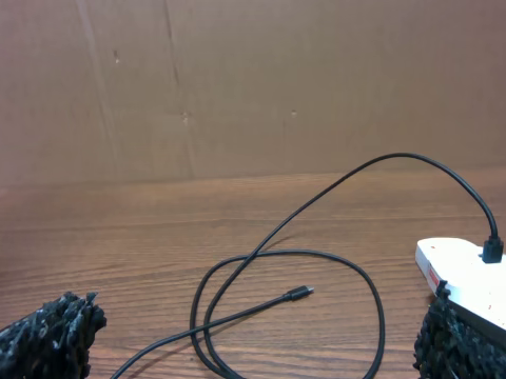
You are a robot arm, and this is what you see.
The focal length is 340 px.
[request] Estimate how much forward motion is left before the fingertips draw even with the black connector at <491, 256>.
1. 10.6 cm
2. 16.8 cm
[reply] 2. 16.8 cm
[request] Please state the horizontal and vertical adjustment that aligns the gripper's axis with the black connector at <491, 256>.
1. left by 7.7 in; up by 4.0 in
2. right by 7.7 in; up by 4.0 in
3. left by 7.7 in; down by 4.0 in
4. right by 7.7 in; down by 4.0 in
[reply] 4. right by 7.7 in; down by 4.0 in
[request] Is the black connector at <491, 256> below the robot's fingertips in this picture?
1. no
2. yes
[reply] 1. no
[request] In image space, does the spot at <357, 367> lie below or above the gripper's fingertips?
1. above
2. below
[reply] 2. below
